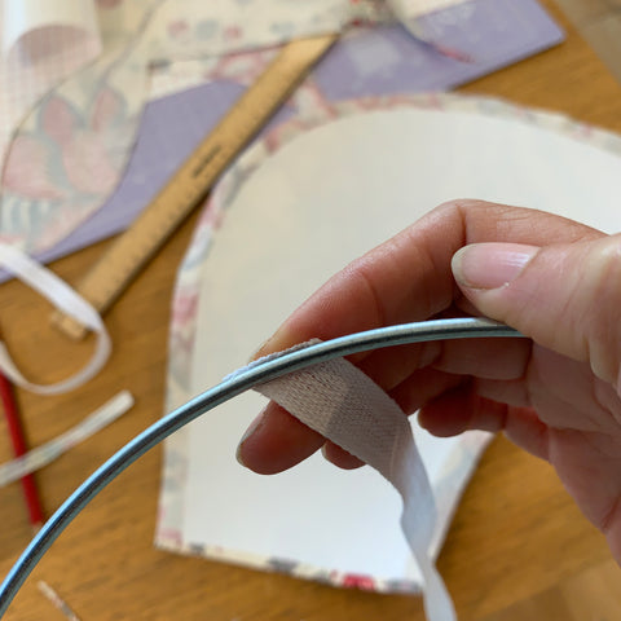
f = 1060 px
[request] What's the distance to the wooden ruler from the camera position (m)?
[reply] 0.724
